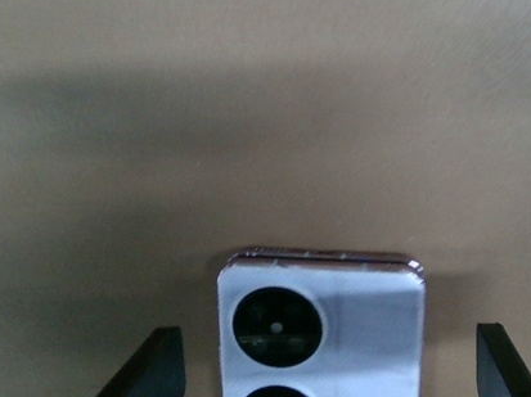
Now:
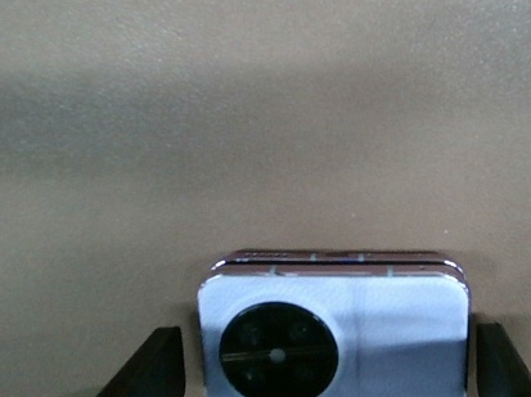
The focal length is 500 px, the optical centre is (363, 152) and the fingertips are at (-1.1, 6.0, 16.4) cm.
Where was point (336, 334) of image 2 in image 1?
[321, 313]
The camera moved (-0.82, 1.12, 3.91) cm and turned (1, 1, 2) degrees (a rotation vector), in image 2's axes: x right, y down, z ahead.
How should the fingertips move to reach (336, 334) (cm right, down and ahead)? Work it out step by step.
In image 1: (321, 313)
Lens distortion: small
With the camera's turn undone = (321, 313) rotated by (-1, -1, -2) degrees = (318, 324)
Parallax in x = 318 - 336 = -18 px
Pixels from centre = 318 - 363 = -45 px
Depth = (focal length × move right - pixels from centre × move ahead) / parallax = (500 × (-0.82) - (-45) × 3.91) / (-18) = (-410 - (-175.95)) / (-18) = -234.05 / (-18) = 13.0 cm
Right of the camera = (x - centre x) × depth / focal length = (336 - 363) × 13.0 / 500 = -0.7 cm
Down from the camera = (y - centre y) × depth / focal length = (334 - 152) × 13.0 / 500 = 4.7 cm
From the fingertips = (right, down, depth) - fingertips = (-0.7, 4.7, 13.0) - (-1.1, 6.0, 16.4) = (0.4, -1.3, -3.4) cm
Is that point where the fingertips would close? maybe
